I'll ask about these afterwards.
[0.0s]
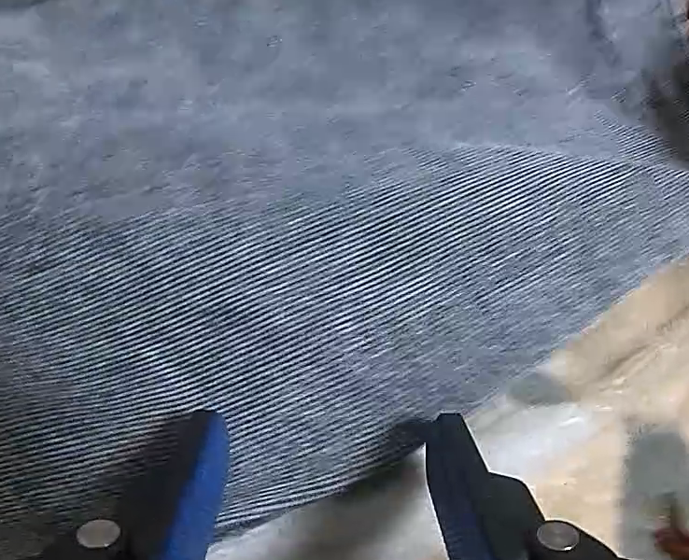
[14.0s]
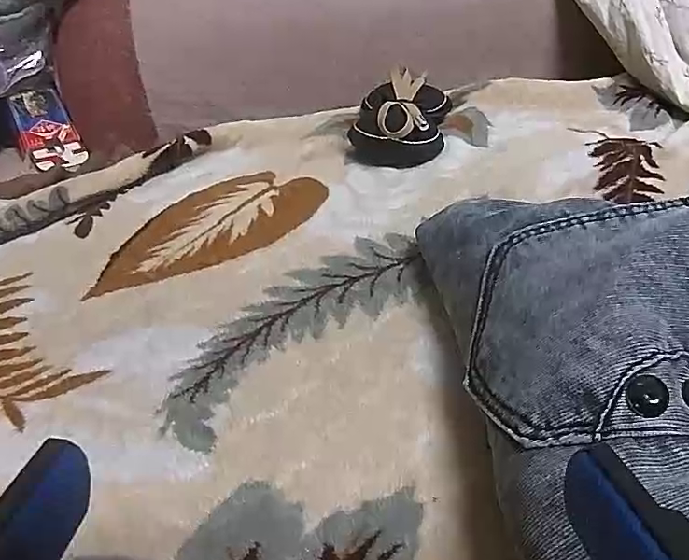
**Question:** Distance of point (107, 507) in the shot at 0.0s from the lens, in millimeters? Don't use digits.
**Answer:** one hundred seven millimetres

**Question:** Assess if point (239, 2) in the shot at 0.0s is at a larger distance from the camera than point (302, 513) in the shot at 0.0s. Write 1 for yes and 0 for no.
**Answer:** 1

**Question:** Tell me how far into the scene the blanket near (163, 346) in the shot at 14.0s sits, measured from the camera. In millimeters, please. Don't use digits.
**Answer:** two hundred eighty-nine millimetres

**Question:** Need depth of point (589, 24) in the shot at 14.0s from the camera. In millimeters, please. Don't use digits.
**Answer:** five hundred nine millimetres

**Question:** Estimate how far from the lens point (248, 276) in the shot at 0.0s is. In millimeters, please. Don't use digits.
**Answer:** one hundred thirty-four millimetres

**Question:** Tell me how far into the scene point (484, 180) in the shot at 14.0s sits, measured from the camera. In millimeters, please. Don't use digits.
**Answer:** three hundred eighty millimetres

